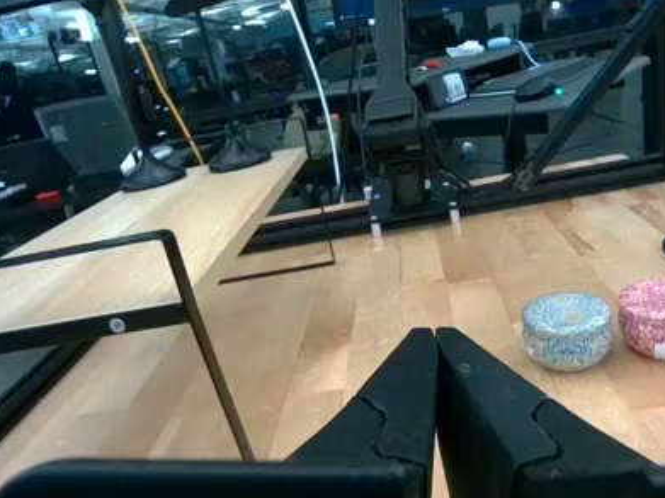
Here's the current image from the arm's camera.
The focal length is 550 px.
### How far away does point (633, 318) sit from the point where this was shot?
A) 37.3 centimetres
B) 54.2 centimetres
A

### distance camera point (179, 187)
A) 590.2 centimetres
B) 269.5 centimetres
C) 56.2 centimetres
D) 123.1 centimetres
C

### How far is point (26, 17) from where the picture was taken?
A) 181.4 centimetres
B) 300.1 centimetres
B

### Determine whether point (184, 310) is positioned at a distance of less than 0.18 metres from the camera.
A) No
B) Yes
A

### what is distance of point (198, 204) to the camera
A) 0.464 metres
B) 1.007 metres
A

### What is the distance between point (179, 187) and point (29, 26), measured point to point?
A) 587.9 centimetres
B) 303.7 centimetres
B

